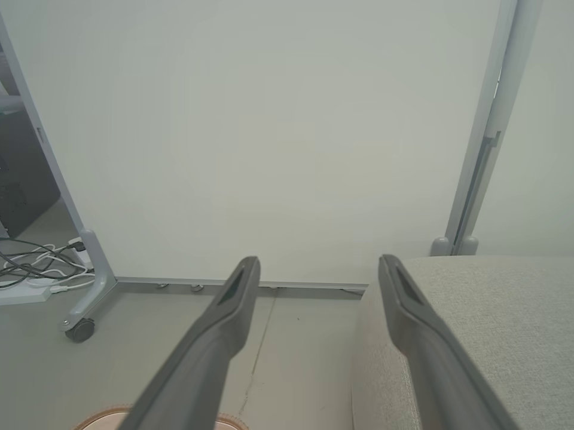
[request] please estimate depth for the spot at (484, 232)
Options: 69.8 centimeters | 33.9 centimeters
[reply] 69.8 centimeters
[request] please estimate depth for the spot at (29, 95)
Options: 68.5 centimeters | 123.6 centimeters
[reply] 68.5 centimeters
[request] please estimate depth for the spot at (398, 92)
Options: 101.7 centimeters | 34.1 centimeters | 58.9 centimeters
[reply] 58.9 centimeters
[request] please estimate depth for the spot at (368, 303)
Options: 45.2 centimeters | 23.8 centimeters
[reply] 45.2 centimeters
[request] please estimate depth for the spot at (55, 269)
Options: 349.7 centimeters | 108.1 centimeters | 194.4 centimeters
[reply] 108.1 centimeters
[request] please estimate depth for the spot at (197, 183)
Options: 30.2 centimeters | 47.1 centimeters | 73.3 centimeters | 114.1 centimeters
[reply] 73.3 centimeters
